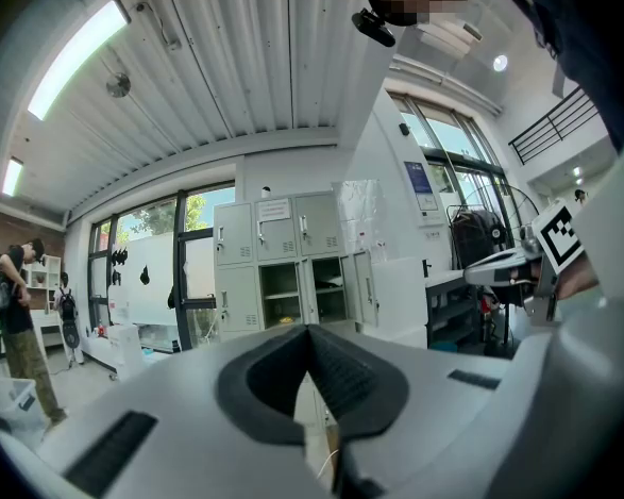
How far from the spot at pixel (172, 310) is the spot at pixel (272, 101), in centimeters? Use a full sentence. The spot at pixel (172, 310) lies at a distance from the spot at pixel (272, 101) of about 264 cm.
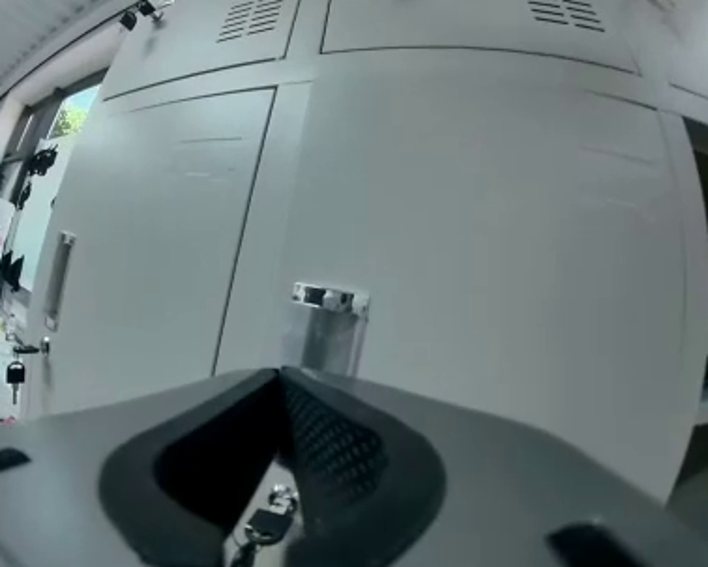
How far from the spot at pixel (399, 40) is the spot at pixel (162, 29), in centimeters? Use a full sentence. The spot at pixel (399, 40) lies at a distance from the spot at pixel (162, 29) of about 31 cm.
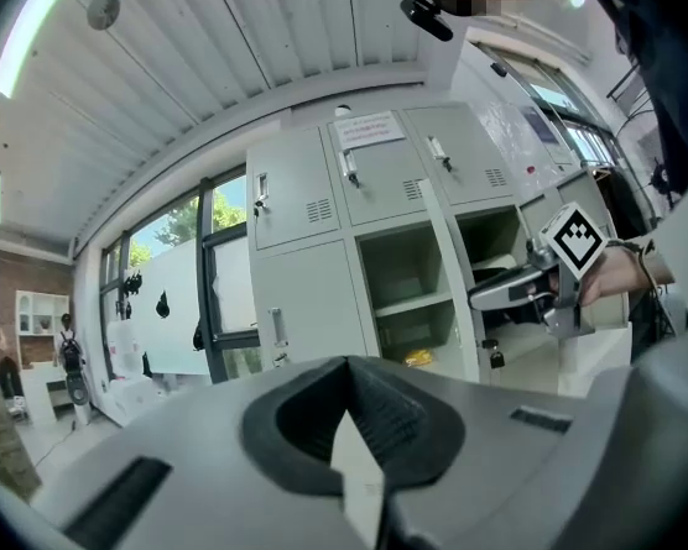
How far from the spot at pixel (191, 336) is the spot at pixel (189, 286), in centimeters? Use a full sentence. The spot at pixel (191, 336) lies at a distance from the spot at pixel (189, 286) of about 45 cm.
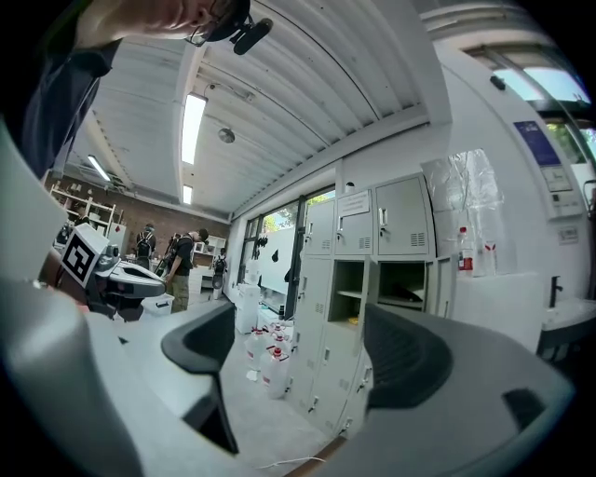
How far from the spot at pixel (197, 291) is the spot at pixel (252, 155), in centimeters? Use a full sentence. The spot at pixel (197, 291) lies at a distance from the spot at pixel (252, 155) of about 417 cm.
